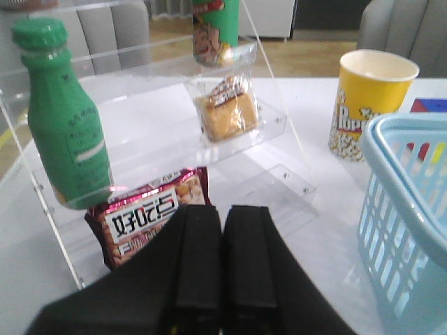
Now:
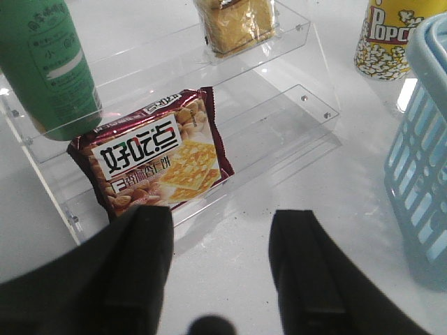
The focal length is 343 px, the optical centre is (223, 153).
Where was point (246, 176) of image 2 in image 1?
hidden
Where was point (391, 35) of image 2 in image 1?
[355, 126]
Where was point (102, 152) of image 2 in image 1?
[113, 219]
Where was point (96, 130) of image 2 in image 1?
[109, 201]
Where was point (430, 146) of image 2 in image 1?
[386, 216]
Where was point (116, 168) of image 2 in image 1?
[123, 233]
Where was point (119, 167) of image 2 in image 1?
[126, 232]
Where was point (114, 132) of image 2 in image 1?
[125, 202]
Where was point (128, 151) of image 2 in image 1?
[134, 219]
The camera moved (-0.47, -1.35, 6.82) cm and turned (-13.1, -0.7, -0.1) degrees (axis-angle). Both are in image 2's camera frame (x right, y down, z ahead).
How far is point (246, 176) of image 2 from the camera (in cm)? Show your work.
In image 1: hidden, so can't triangulate
Depth by eye ≈ 42.4 cm
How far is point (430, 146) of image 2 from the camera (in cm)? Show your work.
In image 1: (386, 216)
Lens distortion: small
Without the rotation = (386, 216) rotated by (13.1, 0.7, 0.1) degrees = (389, 137)
Parallax in x = 389 − 430 = -41 px
Pixels from centre = 389 − 223 = 166 px
Depth = (focal length × move right − pixels from centre × move ahead) ÷ parallax = (343 × (-0.47) − 166 × 6.82) ÷ (-41) = (-161.21 − 1132.12) ÷ (-41) = -1293.33 ÷ (-41) = 31.5 cm
